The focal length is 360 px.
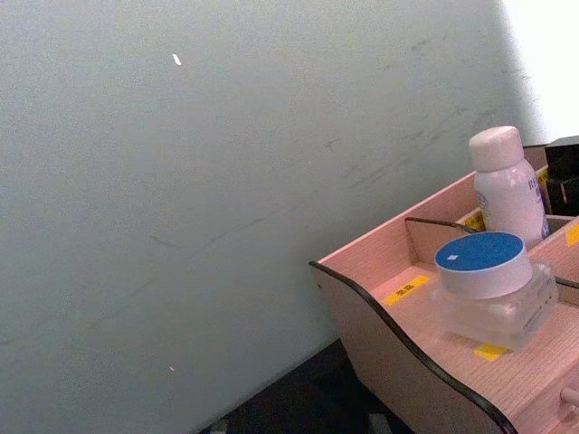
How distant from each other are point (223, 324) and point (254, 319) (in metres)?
0.036

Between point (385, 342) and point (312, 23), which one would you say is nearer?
point (385, 342)

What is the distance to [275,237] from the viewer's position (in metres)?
0.398

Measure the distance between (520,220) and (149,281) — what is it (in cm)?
34.8

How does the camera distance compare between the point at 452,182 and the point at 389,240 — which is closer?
the point at 389,240

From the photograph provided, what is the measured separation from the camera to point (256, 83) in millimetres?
359

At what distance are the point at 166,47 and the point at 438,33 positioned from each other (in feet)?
1.009

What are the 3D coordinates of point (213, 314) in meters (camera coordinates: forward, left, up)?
(0.392, 0.085, -0.113)

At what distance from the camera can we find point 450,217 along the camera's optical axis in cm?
39.1

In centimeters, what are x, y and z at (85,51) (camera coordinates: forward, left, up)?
(30.6, 17.8, 13.9)

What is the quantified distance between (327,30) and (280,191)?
0.578 ft

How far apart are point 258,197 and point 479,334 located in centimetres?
23.8

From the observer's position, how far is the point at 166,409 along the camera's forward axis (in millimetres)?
395

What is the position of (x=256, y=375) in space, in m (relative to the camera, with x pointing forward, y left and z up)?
(0.424, 0.041, -0.196)

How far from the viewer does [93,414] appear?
0.369 m

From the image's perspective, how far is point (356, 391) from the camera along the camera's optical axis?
1.232 ft

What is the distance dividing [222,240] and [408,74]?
0.285m

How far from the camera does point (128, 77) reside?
0.320 metres

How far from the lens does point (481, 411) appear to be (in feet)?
0.634

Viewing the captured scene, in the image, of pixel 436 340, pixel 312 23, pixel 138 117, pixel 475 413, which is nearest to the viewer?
pixel 475 413

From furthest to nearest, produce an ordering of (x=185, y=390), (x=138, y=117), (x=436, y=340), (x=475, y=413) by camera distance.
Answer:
1. (x=185, y=390)
2. (x=138, y=117)
3. (x=436, y=340)
4. (x=475, y=413)

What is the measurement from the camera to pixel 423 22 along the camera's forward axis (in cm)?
40.7
